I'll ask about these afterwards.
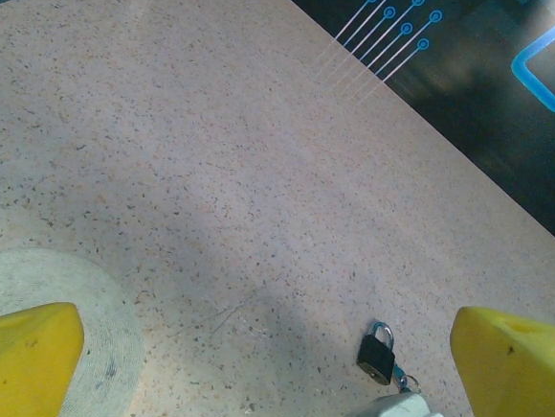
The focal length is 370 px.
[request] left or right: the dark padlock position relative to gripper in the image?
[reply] Right.
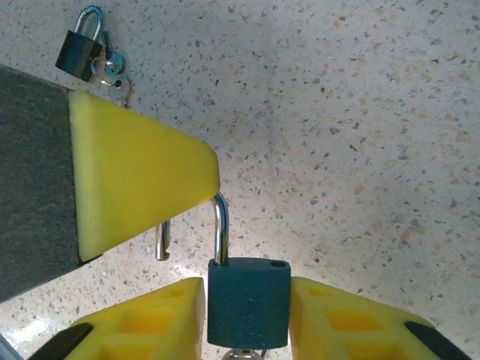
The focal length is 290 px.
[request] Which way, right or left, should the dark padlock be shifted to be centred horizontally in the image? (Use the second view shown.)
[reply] Right.
